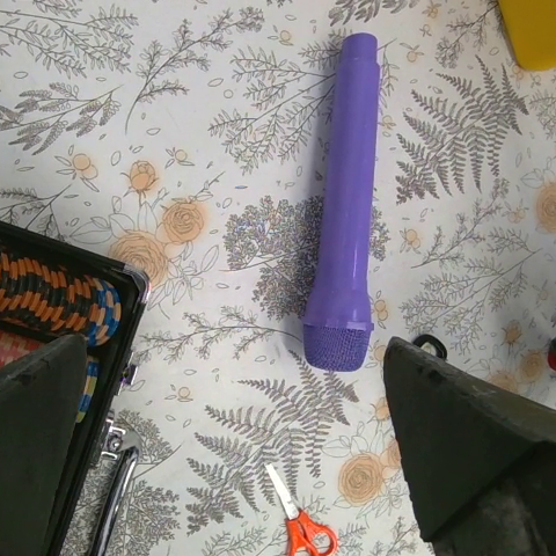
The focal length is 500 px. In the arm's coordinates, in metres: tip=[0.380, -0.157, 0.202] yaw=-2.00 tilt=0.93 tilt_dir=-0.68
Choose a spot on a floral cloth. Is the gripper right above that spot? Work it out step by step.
Floral cloth: at (114, 124)
Spot straight below the gripper: (141, 314)
Error right in the picture ≈ -0.020 m
Error up in the picture ≈ 0.122 m
Picture right, in the arm's axes = (cos(yaw), sin(yaw)) = (cos(-2.00), sin(-2.00)) = (-0.416, -0.909)
Picture up, in the arm's axes = (-sin(yaw), cos(yaw)) = (0.909, -0.416)
Move = error right × picture right + error up × picture up = -0.020 × (-0.416, -0.909) + 0.122 × (0.909, -0.416) = (0.119, -0.033) m
Target = tip + move = (0.380, -0.157) + (0.119, -0.033) = (0.499, -0.190) m
Distance to move = √(0.119² + (-0.033)²) = 0.123 m
Lined up (within 0.02 m)? 0.123 ≥ 0.02, so no
